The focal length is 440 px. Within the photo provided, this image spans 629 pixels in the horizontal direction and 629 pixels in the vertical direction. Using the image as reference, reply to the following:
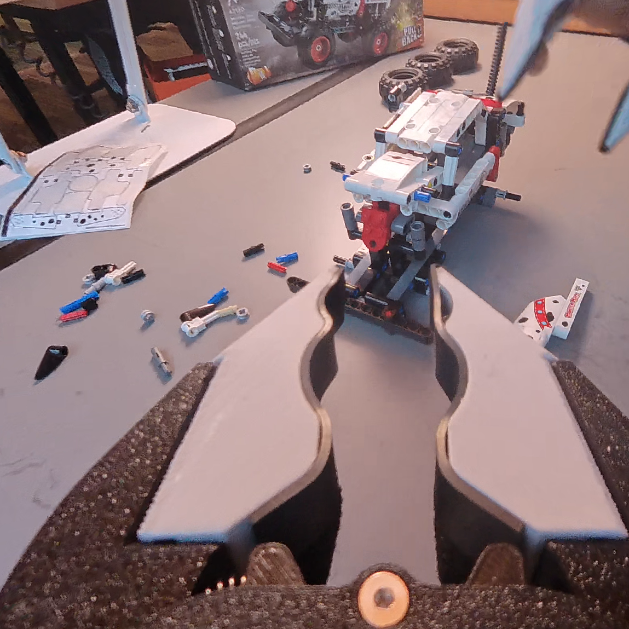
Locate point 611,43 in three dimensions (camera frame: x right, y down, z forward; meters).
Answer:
(0.396, -0.361, 0.528)

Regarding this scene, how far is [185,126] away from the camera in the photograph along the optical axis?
1.720 feet

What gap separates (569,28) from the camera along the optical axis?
1.888 feet

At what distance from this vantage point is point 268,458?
0.076 m

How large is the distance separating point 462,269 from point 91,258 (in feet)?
0.920

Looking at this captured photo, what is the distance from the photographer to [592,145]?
14.43 inches

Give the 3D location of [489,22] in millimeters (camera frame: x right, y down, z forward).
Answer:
(274, -450, 650)

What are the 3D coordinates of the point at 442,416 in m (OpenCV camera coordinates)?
(0.067, 0.053, 0.216)

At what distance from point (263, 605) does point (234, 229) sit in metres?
0.337

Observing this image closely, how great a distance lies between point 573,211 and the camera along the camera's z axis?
30.8 centimetres

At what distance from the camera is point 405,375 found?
0.239m

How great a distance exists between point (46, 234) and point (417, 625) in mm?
435

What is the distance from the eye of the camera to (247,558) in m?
0.066

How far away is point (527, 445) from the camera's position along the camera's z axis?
7.0 cm

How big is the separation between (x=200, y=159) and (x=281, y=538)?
1.501 feet

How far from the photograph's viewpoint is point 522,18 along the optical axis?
0.189 meters
